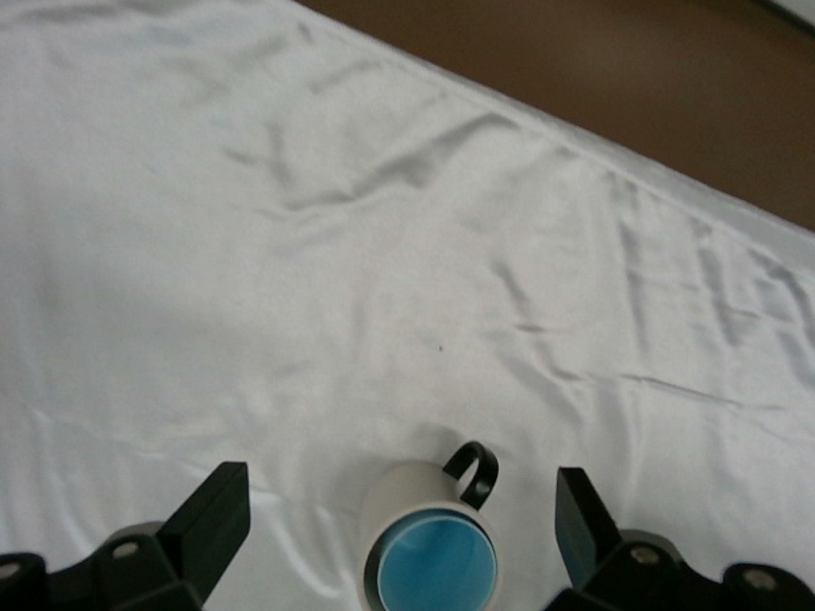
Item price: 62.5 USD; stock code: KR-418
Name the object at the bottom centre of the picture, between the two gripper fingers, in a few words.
A white mug with a blue inside
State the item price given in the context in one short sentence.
The item price is 62.5 USD.
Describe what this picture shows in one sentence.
A white mug with a blue inside and a black handle sits on a wrinkled white cloth between two black gripper fingers, with a brown surface beyond the cloth.
How far should the hand move laterally to line up with the wrinkled white cloth at (338, 234)? Reply in plain English.
To be in line with the wrinkled white cloth at (338, 234), the fingertips should slide 0.064 m left.
Figure out the distance from the fingertips to the white mug at (408, 494). Reply in plain English.
From the end effector fingertips to the white mug at (408, 494) it is 0.201 m.
How far is the blue cup at (437, 571) from the fingertips, broken down into sideways, up-down and forward-back? Reply in plain English.
In gripper coordinates, the offset from the fingertips to the blue cup at (437, 571) is 0.010 m right, 0.131 m down and 0.159 m forward.
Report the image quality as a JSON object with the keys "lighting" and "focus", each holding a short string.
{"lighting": "dim and soft", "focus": "slightly soft"}
in gripper-cam coordinates, is the wrinkled white cloth at (338, 234) an up move or a down move? Reply in plain English.
For pointing at the wrinkled white cloth at (338, 234), the required shift in the wrist image is up.
